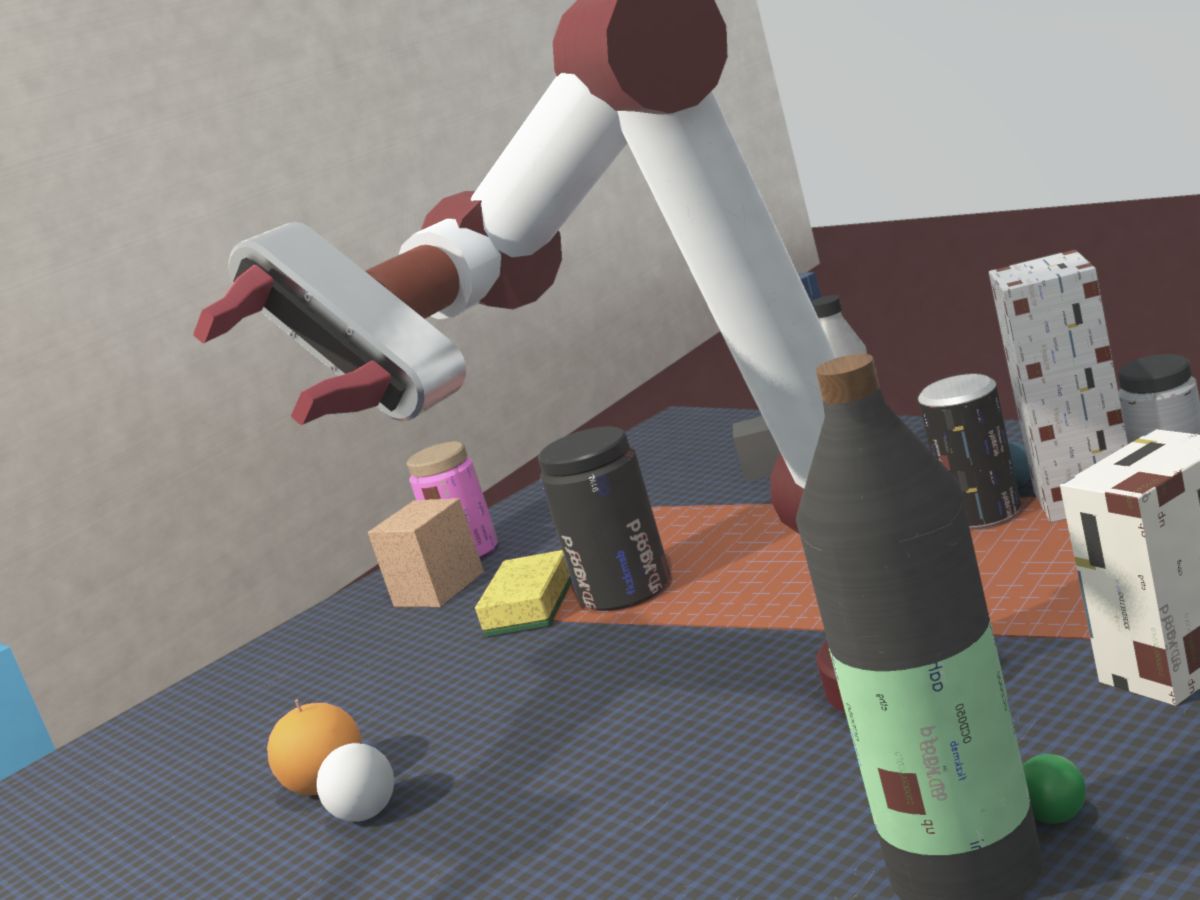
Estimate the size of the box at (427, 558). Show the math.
Physical span ~ 11.2 cm
Opposite edges: (409, 503), (443, 604)
Span in pixels = sqrt((443 - 409)**2 + (604 - 503)**2) = 107 px
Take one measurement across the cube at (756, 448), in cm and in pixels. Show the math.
Physical span ~ 6.3 cm
Opposite edges: (749, 419), (764, 476)
Span in pixels = sqrt((764 - 749)**2 + (476 - 419)**2) = 59 px
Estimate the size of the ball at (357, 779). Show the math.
Physical span ~ 5.5 cm
Opposite edges: (328, 810), (382, 755)
Span in pixels = sqrt((382 - 328)**2 + (810 - 755)**2) = 77 px
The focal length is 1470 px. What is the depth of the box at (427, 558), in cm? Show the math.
Distance = focal length * physical span / span in pixels = 1470 * 11.2 / 107 = 153.9 cm
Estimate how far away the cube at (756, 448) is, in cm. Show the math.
Distance = focal length * physical span / span in pixels = 1470 * 6.3 / 59 = 157.0 cm
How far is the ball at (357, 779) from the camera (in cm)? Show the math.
Distance = focal length * physical span / span in pixels = 1470 * 5.5 / 77 = 105.0 cm
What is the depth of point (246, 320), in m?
3.986
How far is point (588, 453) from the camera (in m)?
1.283
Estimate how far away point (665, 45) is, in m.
0.865
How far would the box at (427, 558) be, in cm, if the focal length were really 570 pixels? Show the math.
Distance = focal length * physical span / span in pixels = 570 * 11.2 / 107 = 59.7 cm
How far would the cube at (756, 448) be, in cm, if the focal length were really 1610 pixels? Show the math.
Distance = focal length * physical span / span in pixels = 1610 * 6.3 / 59 = 171.9 cm
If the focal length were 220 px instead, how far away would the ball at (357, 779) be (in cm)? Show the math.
Distance = focal length * physical span / span in pixels = 220 * 5.5 / 77 = 15.7 cm
